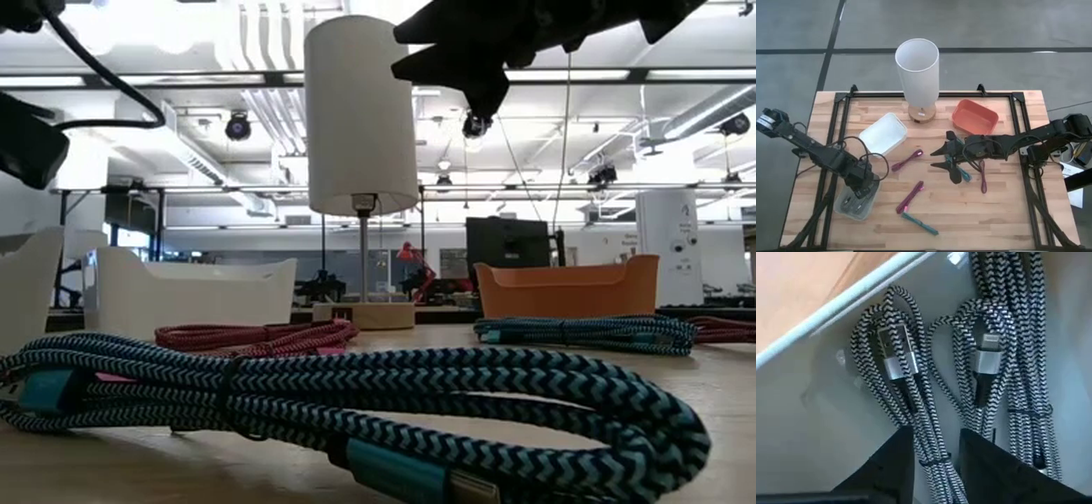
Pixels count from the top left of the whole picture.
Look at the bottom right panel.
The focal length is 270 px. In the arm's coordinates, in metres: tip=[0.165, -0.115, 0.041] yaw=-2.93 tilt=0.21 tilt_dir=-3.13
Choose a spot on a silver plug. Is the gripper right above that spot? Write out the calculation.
Silver plug: at (895, 367)
Spot straight below the gripper: (926, 413)
Offset right in the image ≈ -0.014 m
Offset up in the image ≈ 0.024 m
Image right, in the arm's axes = (cos(yaw), sin(yaw)) = (cos(-2.93), sin(-2.93)) = (-0.978, -0.210)
Image up, in the arm's axes = (-sin(yaw), cos(yaw)) = (0.210, -0.978)
Move = offset right * image right + offset up * image up = -0.014 * (-0.978, -0.210) + 0.024 * (0.210, -0.978) = (0.019, -0.021) m
Goal = tip + move = (0.165, -0.115) + (0.019, -0.021) = (0.184, -0.136) m
Distance to move = sqrt(0.019^2 + (-0.021)^2) = 0.028 m
Lined up (within 0.02 m)? 0.028 >= 0.02, so no
